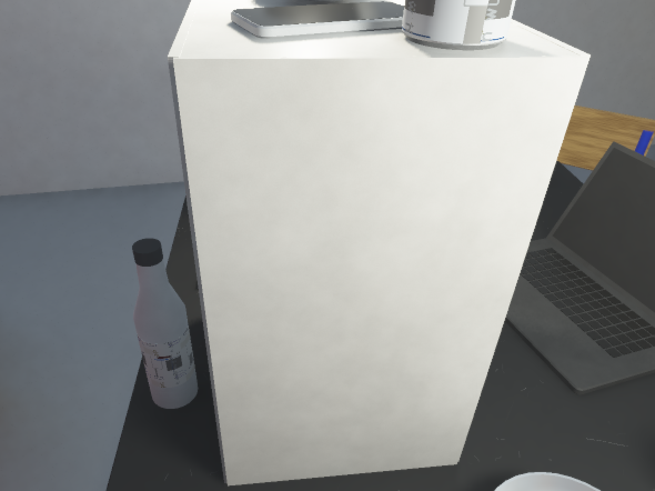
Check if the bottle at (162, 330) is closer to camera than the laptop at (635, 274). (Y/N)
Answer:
Y
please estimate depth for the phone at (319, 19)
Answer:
15.2 in.
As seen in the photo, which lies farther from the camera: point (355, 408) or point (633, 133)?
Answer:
Point (633, 133) is the farther one.
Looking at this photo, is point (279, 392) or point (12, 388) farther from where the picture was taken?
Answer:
Looks like point (12, 388).
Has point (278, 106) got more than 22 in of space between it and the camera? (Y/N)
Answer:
N
